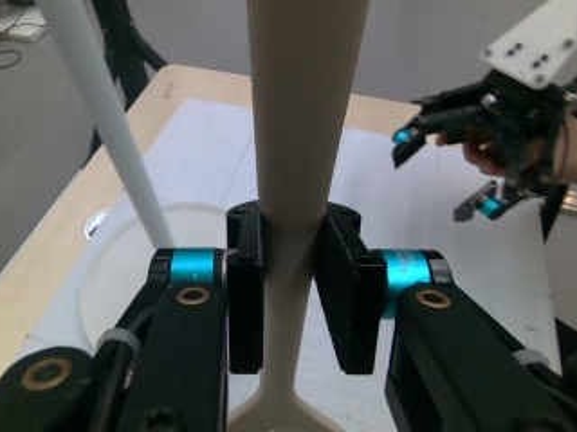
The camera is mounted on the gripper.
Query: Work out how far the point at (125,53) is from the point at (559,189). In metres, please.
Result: About 1.265m, straight-line.
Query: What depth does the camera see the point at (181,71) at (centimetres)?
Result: About 66.6cm from the camera.
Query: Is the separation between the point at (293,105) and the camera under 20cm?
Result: yes
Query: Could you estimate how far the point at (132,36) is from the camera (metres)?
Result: Maybe 1.228m.
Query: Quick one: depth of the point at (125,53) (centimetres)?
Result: The depth is 125.2cm.
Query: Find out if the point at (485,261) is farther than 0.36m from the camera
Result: yes
